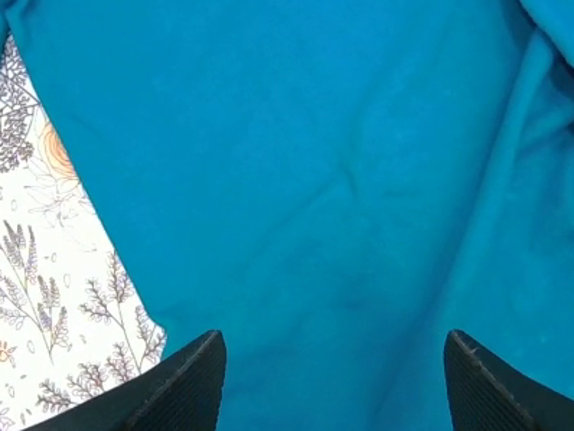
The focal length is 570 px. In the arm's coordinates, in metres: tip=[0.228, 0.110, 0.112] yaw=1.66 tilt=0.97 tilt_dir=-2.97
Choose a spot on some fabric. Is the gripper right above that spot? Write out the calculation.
Fabric: at (505, 131)
Where the gripper would land: (363, 337)
Error right in the image ≈ 0.057 m
Error up in the image ≈ 0.080 m
Image right, in the arm's axes = (cos(yaw), sin(yaw)) = (cos(1.66), sin(1.66)) = (-0.089, 0.996)
Image up, in the arm's axes = (-sin(yaw), cos(yaw)) = (-0.996, -0.089)
Move = error right × image right + error up × image up = 0.057 × (-0.089, 0.996) + 0.080 × (-0.996, -0.089) = (-0.085, 0.050) m
New position = tip + move = (0.228, 0.110) + (-0.085, 0.050) = (0.143, 0.160) m
Distance to move = √((-0.085)² + 0.050²) = 0.099 m
Lined up (within 0.02 m)? 0.099 ≥ 0.02, so no
